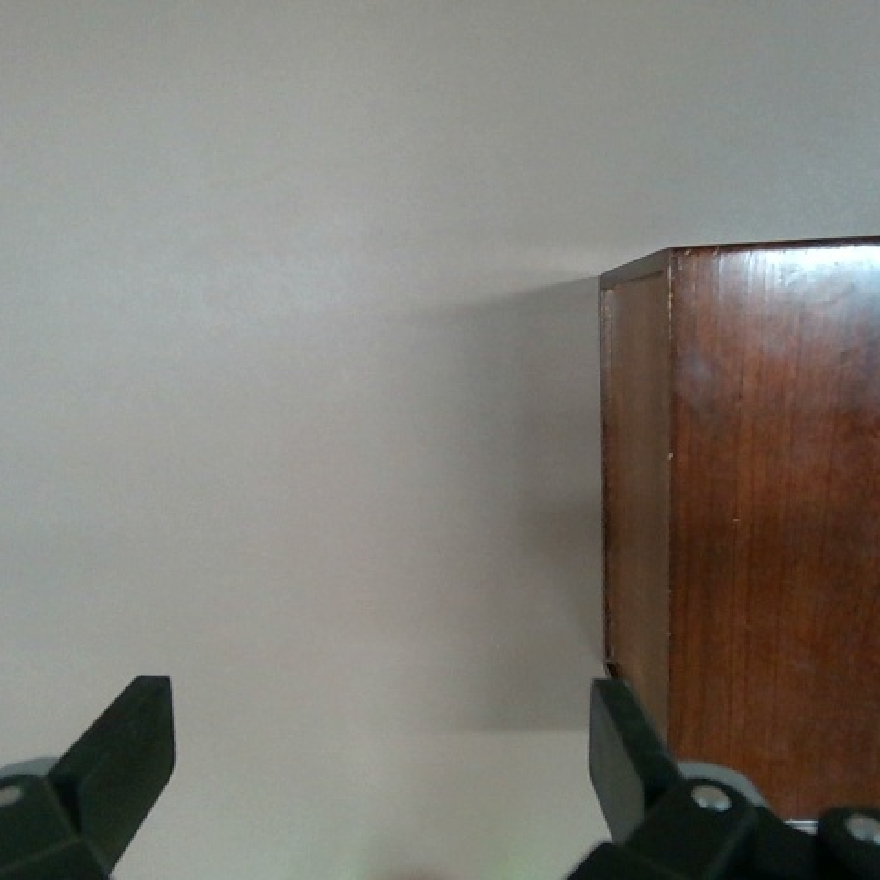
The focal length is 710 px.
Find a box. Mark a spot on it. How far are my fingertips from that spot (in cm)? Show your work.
Where the fingertips would meet: at (381, 716), depth ≈ 16.4 cm
Box: at (833, 550), depth ≈ 39.8 cm
Ahead = object depth - fingertip depth = 39.8 - 16.4 = 23.4 cm
Right of the fingertips ≈ 24.0 cm
Down from the fingertips ≈ -0.4 cm
Distance = √(ahead² + right² + down²) = √(23.4² + 24.0² + (-0.4)²) = 33.5 cm
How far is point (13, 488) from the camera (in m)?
0.647
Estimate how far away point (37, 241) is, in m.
0.609
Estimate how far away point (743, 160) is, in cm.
56.4
